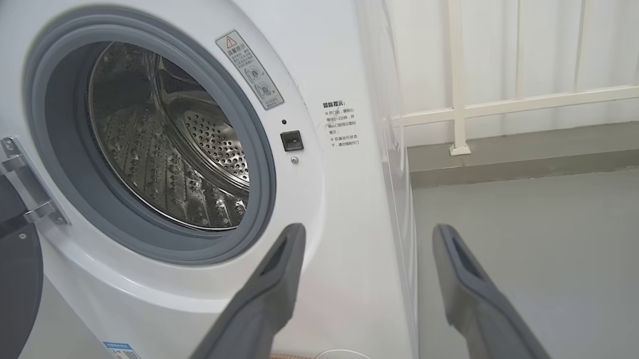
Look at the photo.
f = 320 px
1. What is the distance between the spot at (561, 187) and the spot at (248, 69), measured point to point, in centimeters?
101.7 cm
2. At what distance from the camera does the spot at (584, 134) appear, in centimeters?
101.0 cm
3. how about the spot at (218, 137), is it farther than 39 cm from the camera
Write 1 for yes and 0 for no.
1
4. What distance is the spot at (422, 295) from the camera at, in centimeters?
66.8 cm
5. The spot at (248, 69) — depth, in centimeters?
32.7 cm
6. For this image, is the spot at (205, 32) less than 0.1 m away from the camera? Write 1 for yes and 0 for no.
0
